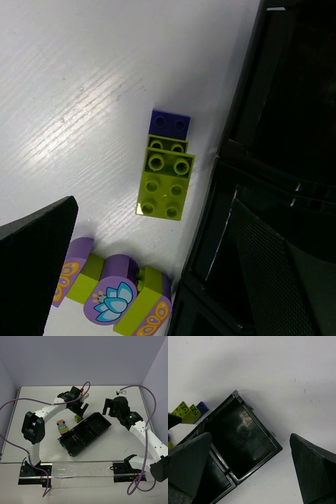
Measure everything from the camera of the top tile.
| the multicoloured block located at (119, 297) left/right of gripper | Left. |
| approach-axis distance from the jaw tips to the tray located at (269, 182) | 27 millimetres. |
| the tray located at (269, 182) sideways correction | Right by 75 millimetres. |
